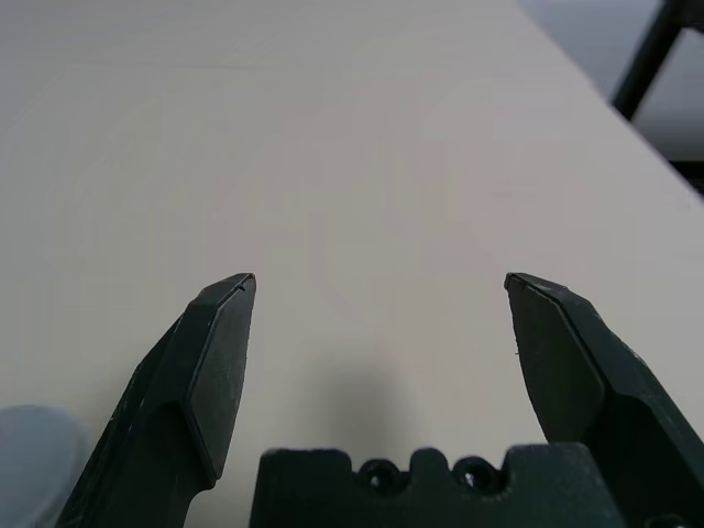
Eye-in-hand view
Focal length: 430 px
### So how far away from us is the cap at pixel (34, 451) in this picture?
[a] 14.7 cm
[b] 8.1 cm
a

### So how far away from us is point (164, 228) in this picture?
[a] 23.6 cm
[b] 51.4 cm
a

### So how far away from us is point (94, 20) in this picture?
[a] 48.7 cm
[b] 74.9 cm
a

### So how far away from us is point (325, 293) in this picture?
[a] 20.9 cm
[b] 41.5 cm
a

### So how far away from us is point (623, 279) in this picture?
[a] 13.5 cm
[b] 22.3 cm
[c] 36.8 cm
b

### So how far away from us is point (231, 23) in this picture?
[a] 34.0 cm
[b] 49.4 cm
b

